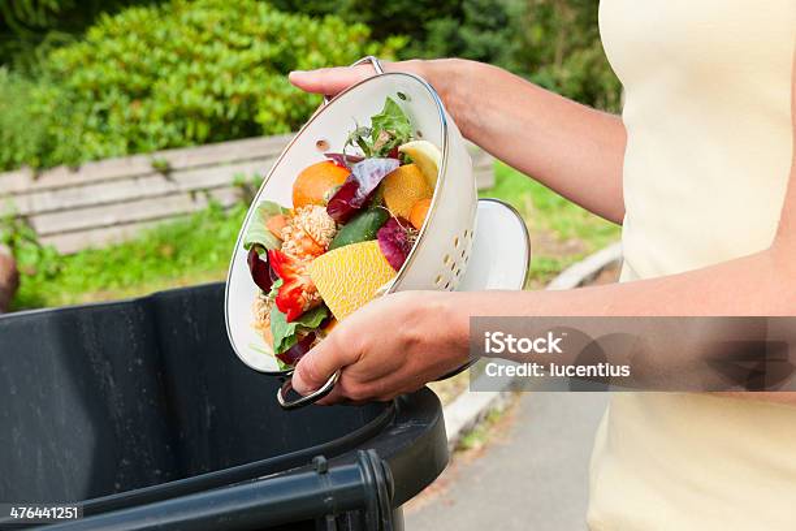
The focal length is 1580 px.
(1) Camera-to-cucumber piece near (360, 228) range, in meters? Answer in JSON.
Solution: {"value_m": 1.22}
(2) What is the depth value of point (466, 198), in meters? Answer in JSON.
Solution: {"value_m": 1.18}
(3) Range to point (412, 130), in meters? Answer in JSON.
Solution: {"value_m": 1.26}
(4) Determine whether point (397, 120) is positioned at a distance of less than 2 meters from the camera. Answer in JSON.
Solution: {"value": true}
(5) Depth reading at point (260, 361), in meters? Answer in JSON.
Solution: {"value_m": 1.24}
